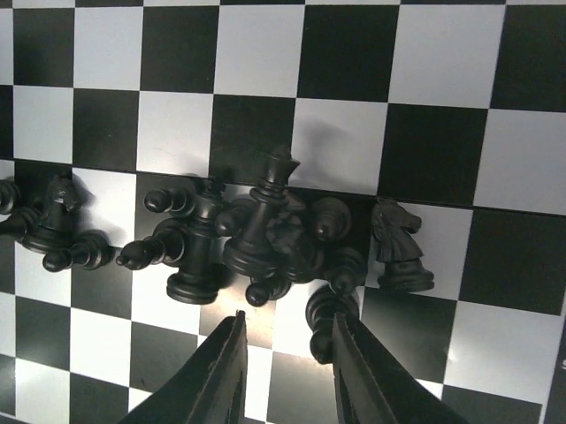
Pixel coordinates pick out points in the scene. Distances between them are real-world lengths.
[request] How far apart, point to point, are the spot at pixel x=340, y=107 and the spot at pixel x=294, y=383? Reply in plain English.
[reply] The real-world distance between the spot at pixel x=340, y=107 and the spot at pixel x=294, y=383 is approximately 10.5 centimetres.
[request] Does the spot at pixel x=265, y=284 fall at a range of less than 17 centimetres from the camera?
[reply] Yes.
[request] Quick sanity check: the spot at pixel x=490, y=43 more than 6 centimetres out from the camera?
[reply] Yes.
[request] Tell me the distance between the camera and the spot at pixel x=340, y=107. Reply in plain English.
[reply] The depth of the spot at pixel x=340, y=107 is 11.9 centimetres.
